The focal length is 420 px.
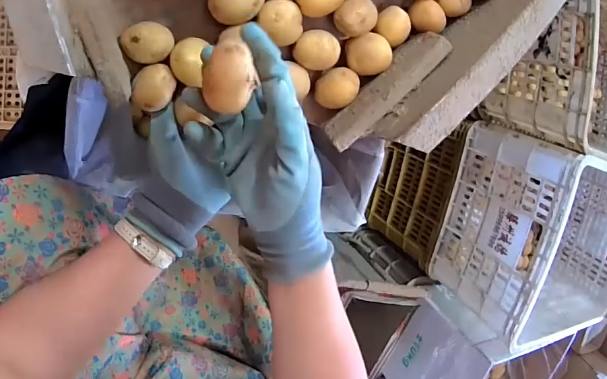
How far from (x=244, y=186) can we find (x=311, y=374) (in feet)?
0.601

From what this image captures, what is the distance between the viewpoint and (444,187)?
889mm

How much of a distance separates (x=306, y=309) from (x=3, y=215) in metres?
0.294

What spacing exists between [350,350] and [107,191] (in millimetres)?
357

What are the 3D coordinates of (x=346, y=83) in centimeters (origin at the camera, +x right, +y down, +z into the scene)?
(4.7, -10.5, 41.7)

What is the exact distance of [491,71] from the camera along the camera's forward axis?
37.2 centimetres

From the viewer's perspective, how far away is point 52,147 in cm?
45.8

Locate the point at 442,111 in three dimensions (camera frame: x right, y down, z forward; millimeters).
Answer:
(136, -69, 377)

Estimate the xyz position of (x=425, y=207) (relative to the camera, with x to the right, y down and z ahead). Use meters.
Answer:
(0.286, 0.043, 0.942)

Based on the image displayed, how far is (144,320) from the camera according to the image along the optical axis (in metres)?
0.537

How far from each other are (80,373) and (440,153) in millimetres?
810

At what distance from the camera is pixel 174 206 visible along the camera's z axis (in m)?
0.375

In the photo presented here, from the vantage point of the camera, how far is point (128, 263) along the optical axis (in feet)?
1.160

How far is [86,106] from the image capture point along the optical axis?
1.506ft

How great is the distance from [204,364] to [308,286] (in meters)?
0.252

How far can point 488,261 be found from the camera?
2.428ft

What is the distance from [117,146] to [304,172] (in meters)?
0.419

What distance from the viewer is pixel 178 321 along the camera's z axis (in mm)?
584
